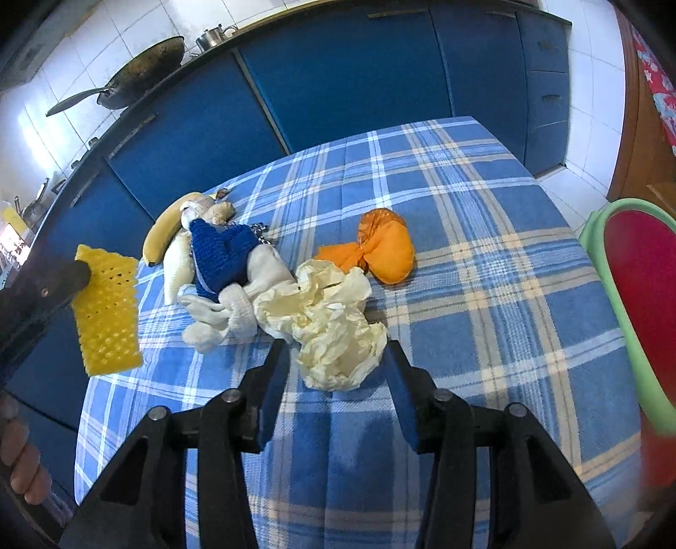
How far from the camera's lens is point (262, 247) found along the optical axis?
0.160 meters

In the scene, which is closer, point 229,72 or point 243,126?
point 229,72

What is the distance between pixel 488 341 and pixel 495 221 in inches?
3.62

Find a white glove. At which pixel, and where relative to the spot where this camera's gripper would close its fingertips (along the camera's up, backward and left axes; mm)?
(223, 320), offset (13, -9, 66)

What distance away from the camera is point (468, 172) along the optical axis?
0.657ft

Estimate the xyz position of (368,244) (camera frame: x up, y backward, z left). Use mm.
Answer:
(23, -164, -21)

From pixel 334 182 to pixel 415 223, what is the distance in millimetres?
108

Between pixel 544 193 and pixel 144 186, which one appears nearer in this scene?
pixel 544 193

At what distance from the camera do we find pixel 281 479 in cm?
10.8

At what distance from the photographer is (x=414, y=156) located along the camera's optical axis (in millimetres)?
242

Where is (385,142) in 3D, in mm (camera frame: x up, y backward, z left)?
(169, -282, -61)

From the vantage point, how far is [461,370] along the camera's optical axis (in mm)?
115

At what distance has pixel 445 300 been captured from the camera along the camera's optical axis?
14.1cm

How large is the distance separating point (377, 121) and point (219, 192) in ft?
1.389

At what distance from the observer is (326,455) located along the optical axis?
0.365 feet

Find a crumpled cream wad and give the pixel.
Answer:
(333, 325)

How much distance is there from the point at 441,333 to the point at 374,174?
17.4cm

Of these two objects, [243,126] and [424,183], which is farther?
[243,126]

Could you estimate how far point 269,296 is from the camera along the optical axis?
0.125 m
